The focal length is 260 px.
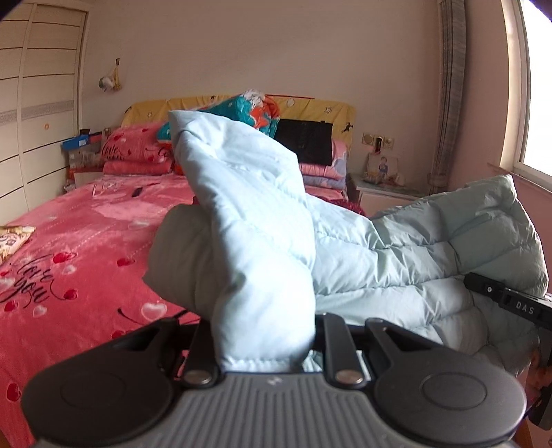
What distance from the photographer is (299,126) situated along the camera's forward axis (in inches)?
55.01

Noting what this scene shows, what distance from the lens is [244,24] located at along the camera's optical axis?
134.0 centimetres

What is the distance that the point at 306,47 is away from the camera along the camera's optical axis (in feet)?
4.514

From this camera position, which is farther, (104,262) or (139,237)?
(139,237)

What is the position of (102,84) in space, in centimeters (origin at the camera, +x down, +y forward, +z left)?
(-138.1, 155.3, 149.9)

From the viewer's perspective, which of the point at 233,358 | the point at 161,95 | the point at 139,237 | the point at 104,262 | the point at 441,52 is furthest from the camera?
the point at 161,95

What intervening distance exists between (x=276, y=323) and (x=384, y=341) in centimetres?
3.7

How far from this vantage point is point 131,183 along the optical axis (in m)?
1.310

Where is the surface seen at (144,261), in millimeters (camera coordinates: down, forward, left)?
(49, 621, 344)

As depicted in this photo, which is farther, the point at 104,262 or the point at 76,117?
the point at 76,117

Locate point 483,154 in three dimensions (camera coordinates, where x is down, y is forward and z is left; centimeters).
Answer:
(-49.5, 103.4, -116.7)

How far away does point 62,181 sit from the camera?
183.6 cm

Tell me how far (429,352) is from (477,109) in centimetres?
169.6

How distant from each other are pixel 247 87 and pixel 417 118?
1.218m

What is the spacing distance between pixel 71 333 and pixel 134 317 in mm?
146

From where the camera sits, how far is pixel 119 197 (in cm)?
107.5

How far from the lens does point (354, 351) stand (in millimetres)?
73

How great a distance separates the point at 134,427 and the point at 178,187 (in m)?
1.315

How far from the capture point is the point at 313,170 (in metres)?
1.307

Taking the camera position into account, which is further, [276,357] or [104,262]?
[104,262]

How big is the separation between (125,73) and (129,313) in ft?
7.304

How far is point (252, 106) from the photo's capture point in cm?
117.9

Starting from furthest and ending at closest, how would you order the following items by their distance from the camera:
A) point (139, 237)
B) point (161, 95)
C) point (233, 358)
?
point (161, 95) > point (139, 237) > point (233, 358)
